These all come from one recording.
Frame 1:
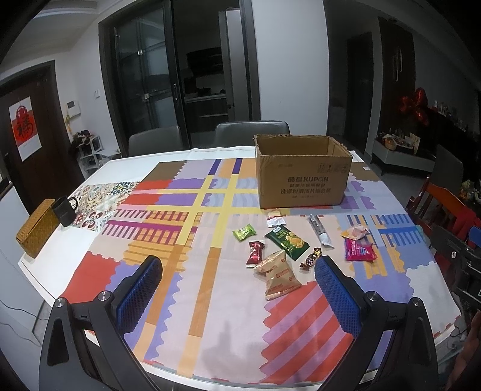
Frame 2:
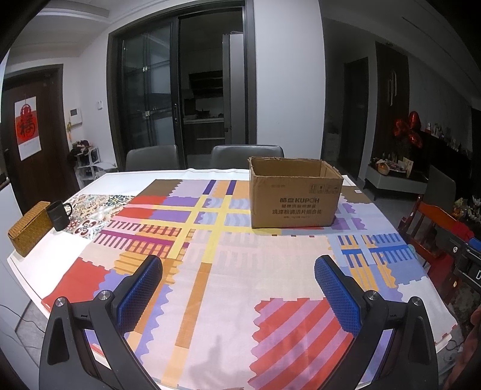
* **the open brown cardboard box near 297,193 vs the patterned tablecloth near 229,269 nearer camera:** patterned tablecloth
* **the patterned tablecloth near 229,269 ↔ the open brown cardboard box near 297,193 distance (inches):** 9.3
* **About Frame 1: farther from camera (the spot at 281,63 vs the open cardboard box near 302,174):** spot at 281,63
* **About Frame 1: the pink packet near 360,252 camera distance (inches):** 12.4
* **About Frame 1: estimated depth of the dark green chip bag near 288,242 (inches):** 14.8
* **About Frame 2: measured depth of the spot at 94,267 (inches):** 13.6
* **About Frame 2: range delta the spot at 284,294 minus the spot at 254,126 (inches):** -46.1
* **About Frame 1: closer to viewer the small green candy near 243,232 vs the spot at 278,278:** spot at 278,278
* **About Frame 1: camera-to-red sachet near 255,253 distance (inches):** 13.8
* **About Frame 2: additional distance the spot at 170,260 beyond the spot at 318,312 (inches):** 4.9
